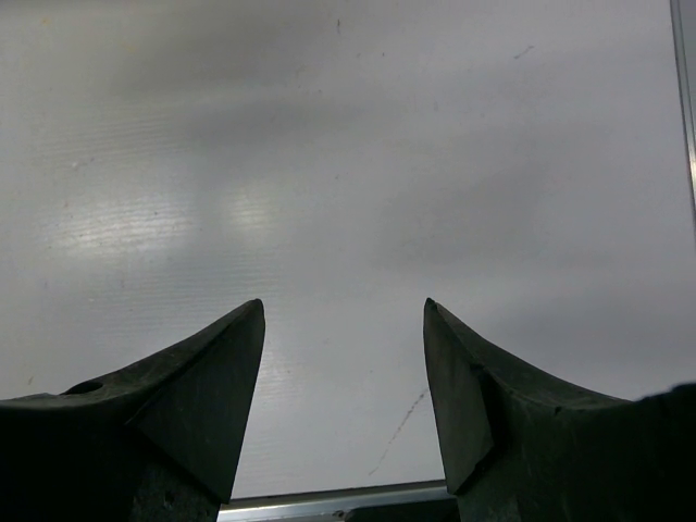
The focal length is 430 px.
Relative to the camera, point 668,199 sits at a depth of 0.34 m.
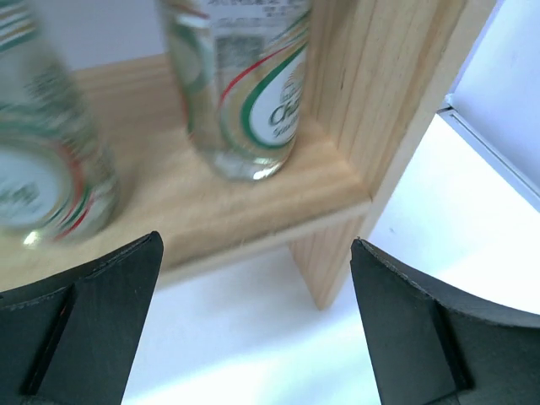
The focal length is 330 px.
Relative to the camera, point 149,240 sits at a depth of 0.14 m.
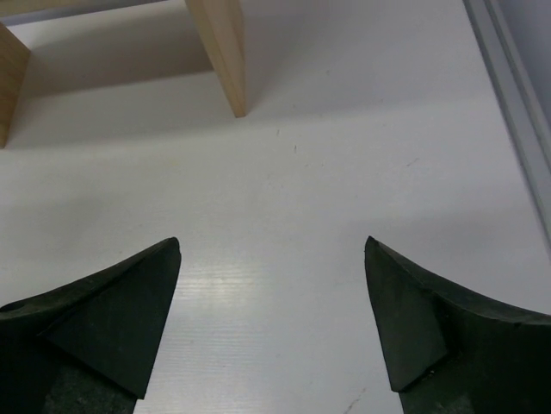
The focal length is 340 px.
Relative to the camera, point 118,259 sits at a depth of 0.43 m.
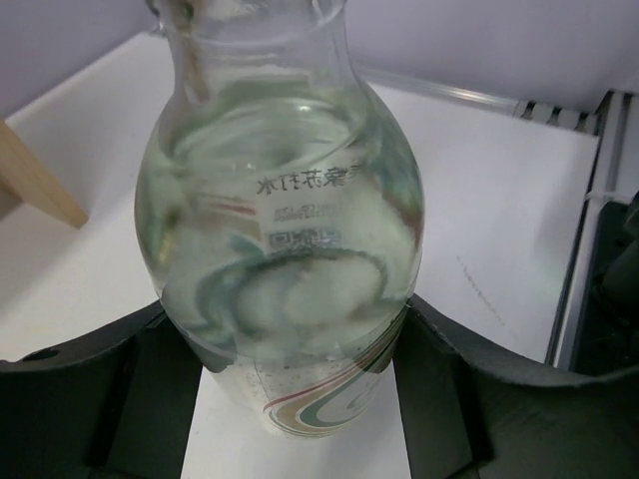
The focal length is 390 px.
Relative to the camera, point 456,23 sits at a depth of 0.48 m.
